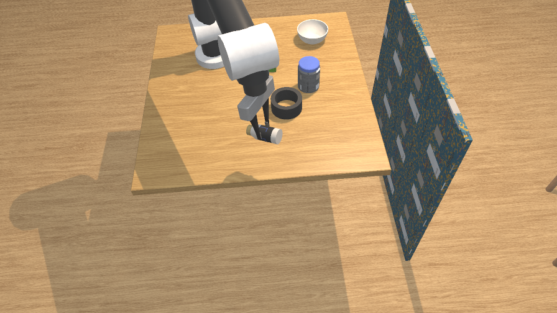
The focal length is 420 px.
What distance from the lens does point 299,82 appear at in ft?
4.75

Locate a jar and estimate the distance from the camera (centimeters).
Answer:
(308,74), 139.6 centimeters

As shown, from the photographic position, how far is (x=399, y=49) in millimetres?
1665

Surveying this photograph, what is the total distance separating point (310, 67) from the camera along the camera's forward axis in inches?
54.65

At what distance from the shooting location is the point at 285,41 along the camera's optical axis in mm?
1647

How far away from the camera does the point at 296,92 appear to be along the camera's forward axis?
1409mm

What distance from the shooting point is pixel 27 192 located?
2088mm

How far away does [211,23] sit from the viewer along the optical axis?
1.44m

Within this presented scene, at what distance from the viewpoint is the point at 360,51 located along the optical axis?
2.64 m

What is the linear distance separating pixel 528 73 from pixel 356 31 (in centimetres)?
104.0

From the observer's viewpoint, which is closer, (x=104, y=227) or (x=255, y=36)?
(x=255, y=36)

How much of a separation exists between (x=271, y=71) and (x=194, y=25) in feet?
1.02

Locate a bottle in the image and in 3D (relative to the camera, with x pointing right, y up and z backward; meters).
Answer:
(266, 133), at (-0.033, 0.062, -1.154)

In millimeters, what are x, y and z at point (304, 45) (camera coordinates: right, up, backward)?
(101, 425, -1627)

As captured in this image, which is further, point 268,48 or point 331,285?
point 331,285

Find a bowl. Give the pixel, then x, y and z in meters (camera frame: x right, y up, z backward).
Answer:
(312, 31), at (0.132, 0.490, -1.661)

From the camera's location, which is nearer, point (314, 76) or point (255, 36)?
point (255, 36)

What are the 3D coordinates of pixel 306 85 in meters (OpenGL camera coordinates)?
(0.094, 0.241, -1.436)

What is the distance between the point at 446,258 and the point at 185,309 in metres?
1.11

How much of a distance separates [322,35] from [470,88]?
120.3 centimetres
